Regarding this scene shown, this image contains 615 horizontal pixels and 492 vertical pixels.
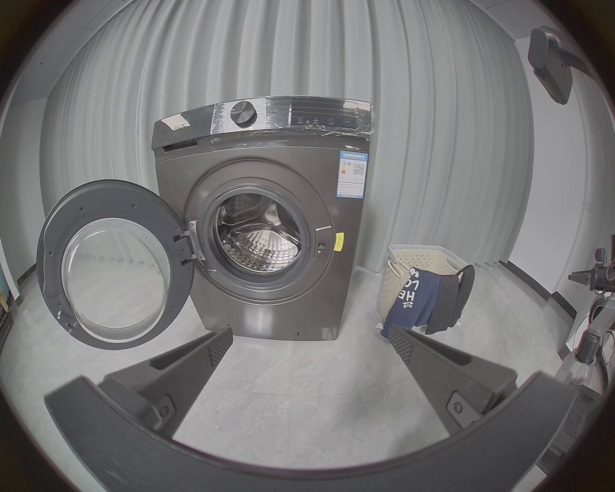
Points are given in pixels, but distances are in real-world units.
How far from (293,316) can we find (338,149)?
55.8 cm

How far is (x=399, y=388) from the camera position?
1.502 feet

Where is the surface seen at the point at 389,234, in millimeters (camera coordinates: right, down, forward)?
(543, -73, 1033)

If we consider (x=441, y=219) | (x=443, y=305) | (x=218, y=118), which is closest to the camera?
(x=218, y=118)

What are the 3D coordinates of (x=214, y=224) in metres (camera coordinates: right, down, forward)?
(-0.305, -0.071, 0.503)

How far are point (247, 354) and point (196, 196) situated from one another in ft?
2.07

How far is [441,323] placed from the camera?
558 mm

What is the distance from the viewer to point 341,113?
1.030ft

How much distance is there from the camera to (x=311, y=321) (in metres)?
0.60

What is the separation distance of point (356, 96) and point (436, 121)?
1.808ft

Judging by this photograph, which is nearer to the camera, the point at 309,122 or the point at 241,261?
the point at 309,122

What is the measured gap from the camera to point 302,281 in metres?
0.52

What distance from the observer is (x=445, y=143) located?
779 millimetres

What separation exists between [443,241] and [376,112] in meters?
1.06

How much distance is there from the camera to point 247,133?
332 mm

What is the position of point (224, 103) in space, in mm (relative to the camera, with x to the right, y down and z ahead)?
(-203, -350, 303)

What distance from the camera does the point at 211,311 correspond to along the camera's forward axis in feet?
1.96

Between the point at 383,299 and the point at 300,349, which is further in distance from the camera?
the point at 383,299

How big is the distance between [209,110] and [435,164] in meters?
1.27

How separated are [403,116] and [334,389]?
4.477 feet

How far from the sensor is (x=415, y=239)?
3.689ft

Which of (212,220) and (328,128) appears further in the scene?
(212,220)

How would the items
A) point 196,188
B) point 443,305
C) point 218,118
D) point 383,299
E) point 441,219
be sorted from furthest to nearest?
point 441,219, point 383,299, point 443,305, point 196,188, point 218,118
